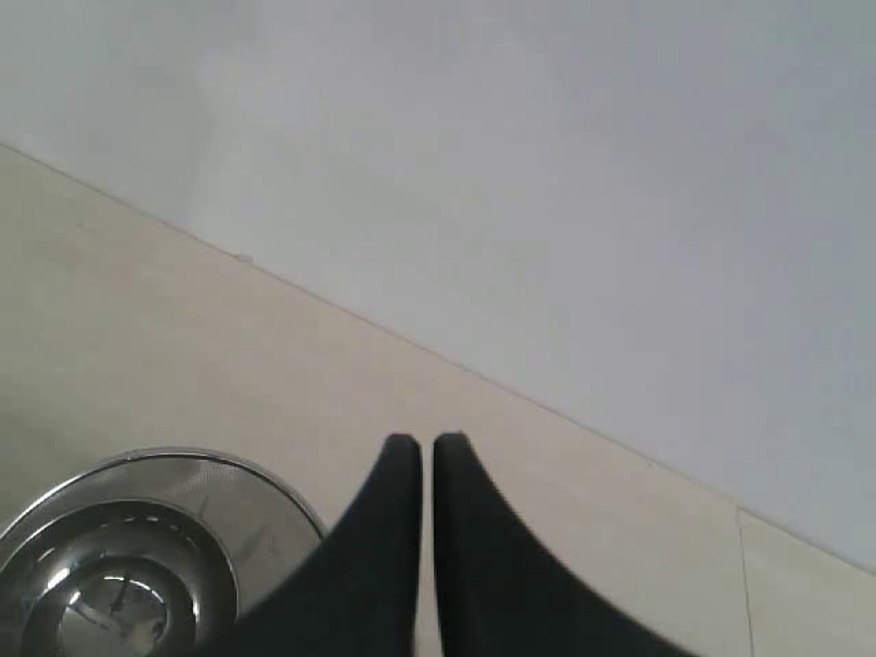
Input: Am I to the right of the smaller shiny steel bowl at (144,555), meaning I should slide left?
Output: Yes.
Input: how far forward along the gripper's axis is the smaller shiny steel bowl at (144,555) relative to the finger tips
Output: Around 223 millimetres.
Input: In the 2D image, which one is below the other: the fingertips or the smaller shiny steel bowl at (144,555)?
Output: The smaller shiny steel bowl at (144,555).
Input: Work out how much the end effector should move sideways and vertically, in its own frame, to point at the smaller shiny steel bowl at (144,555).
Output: Left: 169 millimetres; down: 207 millimetres.
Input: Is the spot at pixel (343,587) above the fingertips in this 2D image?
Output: No.
